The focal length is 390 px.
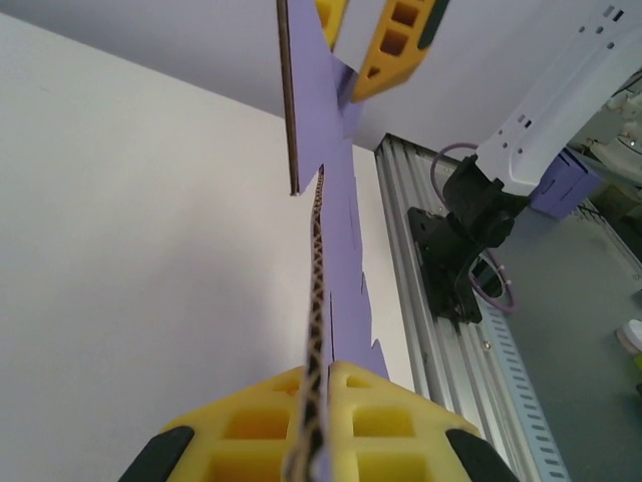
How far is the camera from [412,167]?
2.425 feet

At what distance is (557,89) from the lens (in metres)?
0.365

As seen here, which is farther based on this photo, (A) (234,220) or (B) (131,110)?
(B) (131,110)

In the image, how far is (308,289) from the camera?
1.404 feet

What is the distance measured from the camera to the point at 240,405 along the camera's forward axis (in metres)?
0.072

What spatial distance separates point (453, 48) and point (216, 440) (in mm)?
731

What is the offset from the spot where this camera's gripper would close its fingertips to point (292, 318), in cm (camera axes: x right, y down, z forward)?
(-2.6, 4.2, 29.8)

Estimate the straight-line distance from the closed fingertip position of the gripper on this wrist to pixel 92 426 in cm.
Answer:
24.7

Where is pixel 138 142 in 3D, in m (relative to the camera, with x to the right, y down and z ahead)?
(-0.223, -0.123, 0.489)

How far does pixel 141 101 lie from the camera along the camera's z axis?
554mm

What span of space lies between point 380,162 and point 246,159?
0.277 metres

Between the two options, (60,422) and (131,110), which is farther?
(131,110)

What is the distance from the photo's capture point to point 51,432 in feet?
0.829

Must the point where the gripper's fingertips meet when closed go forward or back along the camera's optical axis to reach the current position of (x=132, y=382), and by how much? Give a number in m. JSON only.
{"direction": "forward", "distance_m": 0.199}

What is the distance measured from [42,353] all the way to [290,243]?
261 mm

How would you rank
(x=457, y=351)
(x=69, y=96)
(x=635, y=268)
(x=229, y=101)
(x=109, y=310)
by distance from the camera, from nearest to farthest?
1. (x=109, y=310)
2. (x=457, y=351)
3. (x=69, y=96)
4. (x=229, y=101)
5. (x=635, y=268)

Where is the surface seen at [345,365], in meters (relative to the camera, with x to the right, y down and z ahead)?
(0.007, 0.028, 0.090)

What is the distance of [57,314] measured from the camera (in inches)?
12.02

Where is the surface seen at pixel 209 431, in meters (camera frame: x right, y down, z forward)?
(-0.018, 0.031, 0.064)

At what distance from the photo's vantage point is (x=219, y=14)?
0.610 meters

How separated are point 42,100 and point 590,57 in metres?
0.588

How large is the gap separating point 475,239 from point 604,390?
0.269 meters

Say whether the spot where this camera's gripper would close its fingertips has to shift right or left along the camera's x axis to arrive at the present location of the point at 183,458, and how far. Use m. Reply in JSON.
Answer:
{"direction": "left", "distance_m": 0.021}

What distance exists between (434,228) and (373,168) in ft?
0.513

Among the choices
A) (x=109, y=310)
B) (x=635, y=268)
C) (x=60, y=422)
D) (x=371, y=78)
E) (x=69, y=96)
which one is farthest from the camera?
(x=635, y=268)

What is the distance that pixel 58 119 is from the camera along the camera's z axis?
0.462 meters

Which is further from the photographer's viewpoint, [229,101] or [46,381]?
[229,101]
